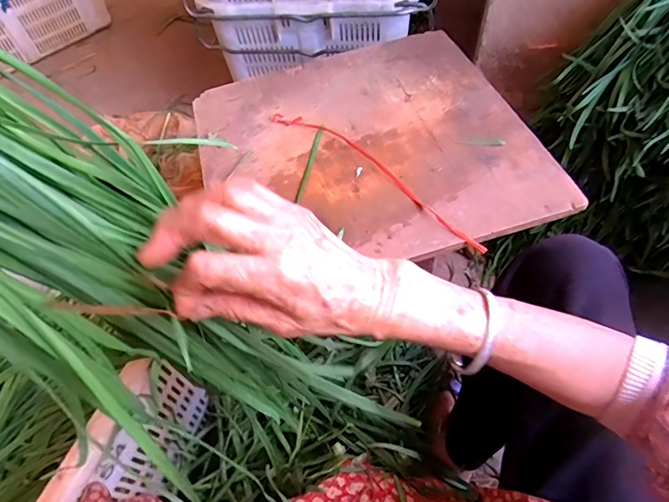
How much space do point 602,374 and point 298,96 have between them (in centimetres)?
59.2

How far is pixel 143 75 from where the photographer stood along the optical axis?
150.9 centimetres

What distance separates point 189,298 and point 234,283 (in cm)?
3.3

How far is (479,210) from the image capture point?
0.529 m

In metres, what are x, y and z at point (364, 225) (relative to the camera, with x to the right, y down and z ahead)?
(0.036, -0.031, 0.533)

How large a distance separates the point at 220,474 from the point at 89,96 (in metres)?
1.347

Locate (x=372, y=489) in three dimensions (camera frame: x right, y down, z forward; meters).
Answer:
(0.045, 0.280, 0.517)

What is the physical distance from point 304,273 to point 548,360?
170mm

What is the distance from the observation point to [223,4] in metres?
0.954

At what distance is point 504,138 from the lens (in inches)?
23.43

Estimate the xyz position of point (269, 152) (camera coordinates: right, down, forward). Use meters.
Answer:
(-0.093, -0.142, 0.635)

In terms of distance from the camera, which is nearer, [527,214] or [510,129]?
[527,214]

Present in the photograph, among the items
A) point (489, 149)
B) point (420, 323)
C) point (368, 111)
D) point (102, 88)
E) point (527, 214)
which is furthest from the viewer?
point (102, 88)

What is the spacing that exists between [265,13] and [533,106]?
66.2cm

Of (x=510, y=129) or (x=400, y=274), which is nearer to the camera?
(x=400, y=274)

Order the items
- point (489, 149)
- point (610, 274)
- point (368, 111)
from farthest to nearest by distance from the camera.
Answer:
point (368, 111), point (489, 149), point (610, 274)

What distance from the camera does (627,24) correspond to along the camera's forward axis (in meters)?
0.724

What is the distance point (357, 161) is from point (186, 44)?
132.7 cm

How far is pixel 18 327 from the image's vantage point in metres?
0.237

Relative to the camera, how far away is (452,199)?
21.61 inches

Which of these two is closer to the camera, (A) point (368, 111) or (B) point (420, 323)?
(B) point (420, 323)

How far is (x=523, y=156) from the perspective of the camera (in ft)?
1.890

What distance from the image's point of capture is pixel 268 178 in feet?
1.976
